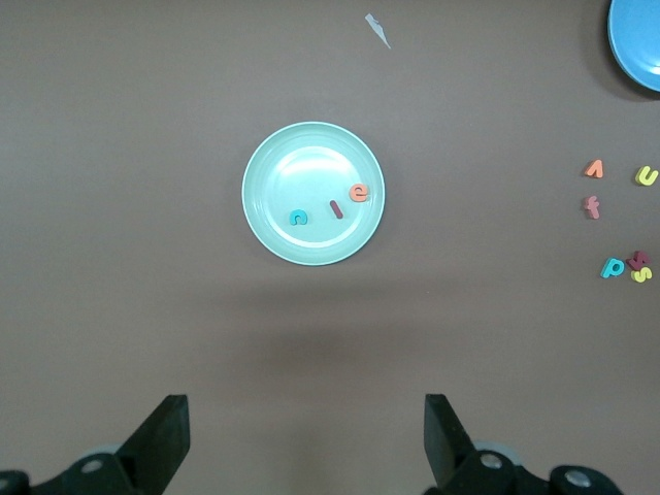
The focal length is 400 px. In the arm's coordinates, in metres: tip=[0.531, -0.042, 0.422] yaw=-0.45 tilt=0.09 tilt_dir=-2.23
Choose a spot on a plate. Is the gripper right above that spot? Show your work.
Plate: at (303, 213)
Where the gripper would land: (331, 245)
Gap right in the picture ≈ -0.039 m
Gap up in the picture ≈ 0.046 m
Picture right, in the arm's axes = (cos(yaw), sin(yaw)) = (cos(-0.45), sin(-0.45)) = (0.900, -0.435)
Picture up, in the arm's axes = (-sin(yaw), cos(yaw)) = (0.435, 0.900)
Move = gap right × picture right + gap up × picture up = -0.039 × (0.900, -0.435) + 0.046 × (0.435, 0.900) = (-0.015, 0.058) m
Goal = tip + move = (0.531, -0.042) + (-0.015, 0.058) = (0.516, 0.016) m
Length of the move = √((-0.015)² + 0.058²) = 0.060 m
Lined up (within 0.02 m)? 0.060 ≥ 0.02, so no
